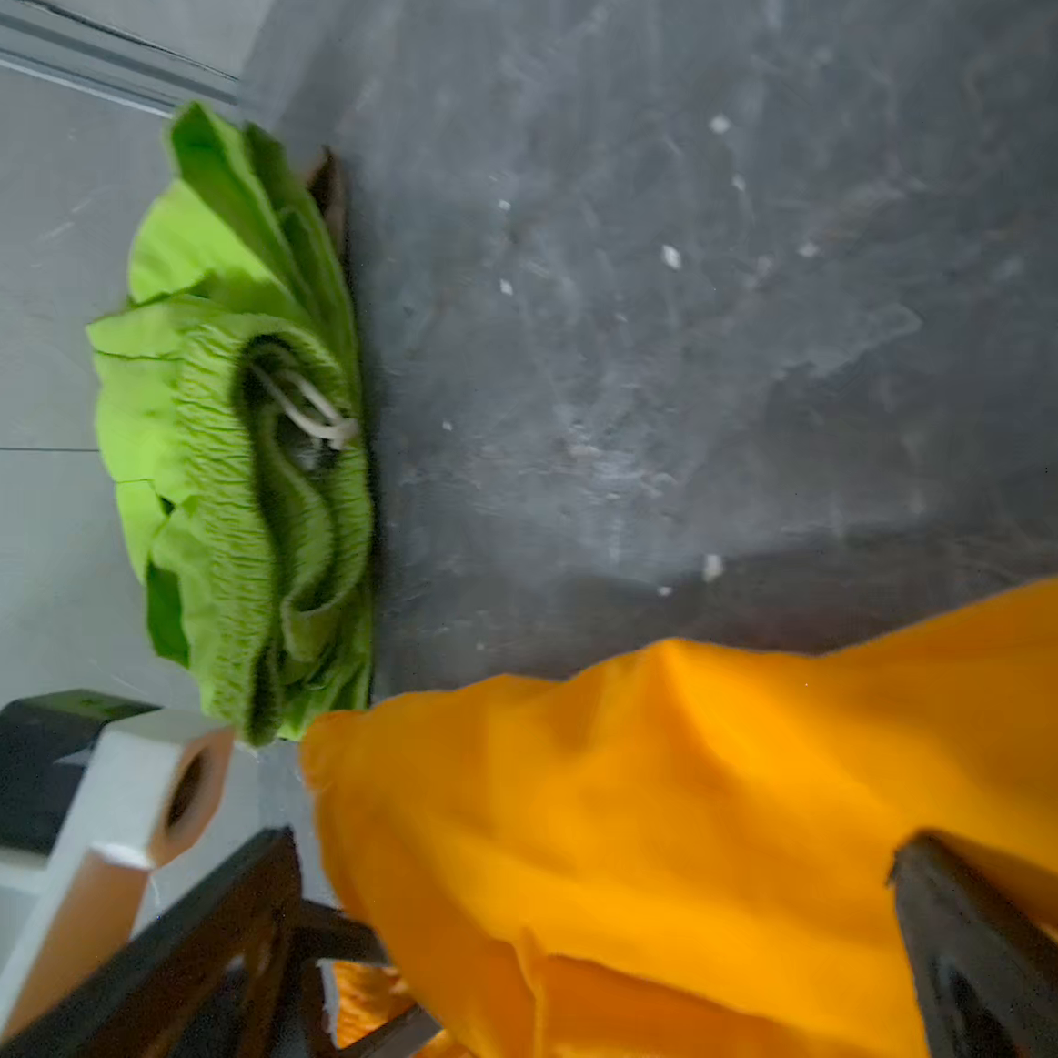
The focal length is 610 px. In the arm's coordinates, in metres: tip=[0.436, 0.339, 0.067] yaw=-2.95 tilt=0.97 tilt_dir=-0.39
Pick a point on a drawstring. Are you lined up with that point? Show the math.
Drawstring: at (335, 427)
Going straight down, the gripper lands at: (708, 807)
Error right in the image: about -0.203 m
Error up in the image: about 0.085 m
Image right, in the arm's axes = (cos(yaw), sin(yaw)) = (cos(-2.95), sin(-2.95)) = (-0.982, -0.190)
Image up, in the arm's axes = (-sin(yaw), cos(yaw)) = (0.190, -0.982)
Move = error right * image right + error up * image up = -0.203 * (-0.982, -0.190) + 0.085 * (0.190, -0.982) = (0.215, -0.045) m
Goal = tip + move = (0.436, 0.339) + (0.215, -0.045) = (0.651, 0.294) m
Length of the move = sqrt(0.215^2 + (-0.045)^2) = 0.220 m
Lined up (within 0.02 m)? 0.220 >= 0.02, so no
